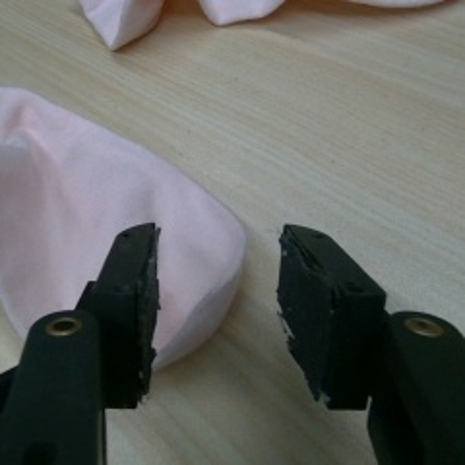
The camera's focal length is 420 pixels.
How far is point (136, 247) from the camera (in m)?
0.086
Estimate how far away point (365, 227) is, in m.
0.131
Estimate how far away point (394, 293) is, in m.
0.121
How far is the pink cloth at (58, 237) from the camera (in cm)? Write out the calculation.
True span ~ 7.9 cm
Endpoints: (15, 328), (110, 132)
Span in pixels = sqrt((110 - 15)**2 + (328 - 132)**2) = 218 px
Distance from the camera = focal length * true span / span in pixels = 420 * 7.9 / 218 = 15.2 cm
